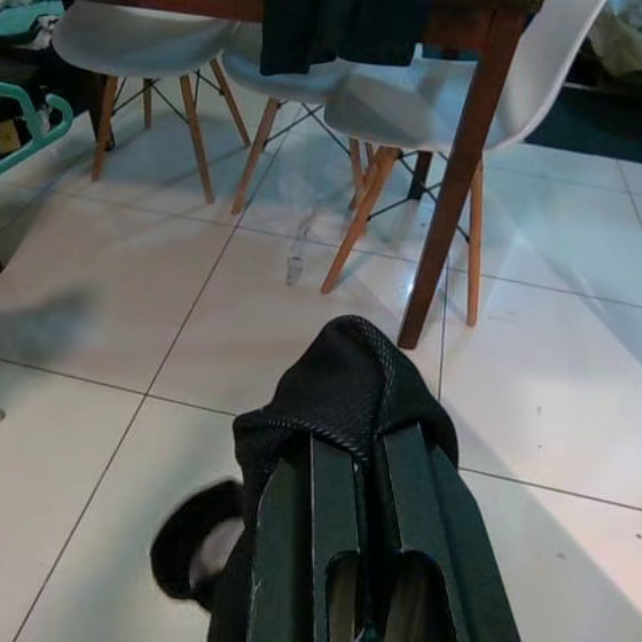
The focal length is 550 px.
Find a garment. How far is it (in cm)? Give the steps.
Pixel: (304, 32)
Edges: (262, 37), (419, 37)
Size in the image = 419 - 262 = 157 px
Actual size ~ 20.6 cm
Depth = focal length * actual size / size in the image = 550 * 20.6 / 157 = 72.2 cm
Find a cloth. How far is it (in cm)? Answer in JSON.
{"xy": [352, 391], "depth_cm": 9.1}
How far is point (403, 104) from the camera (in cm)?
105.0
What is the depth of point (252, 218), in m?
1.478
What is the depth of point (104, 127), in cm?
147.0
